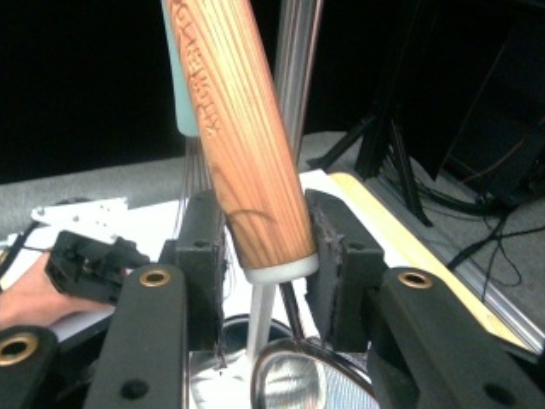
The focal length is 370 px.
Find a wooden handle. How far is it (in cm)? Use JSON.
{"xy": [258, 188], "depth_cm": 9.3}
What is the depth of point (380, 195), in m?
1.584
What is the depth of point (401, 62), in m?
1.275
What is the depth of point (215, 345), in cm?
8.1
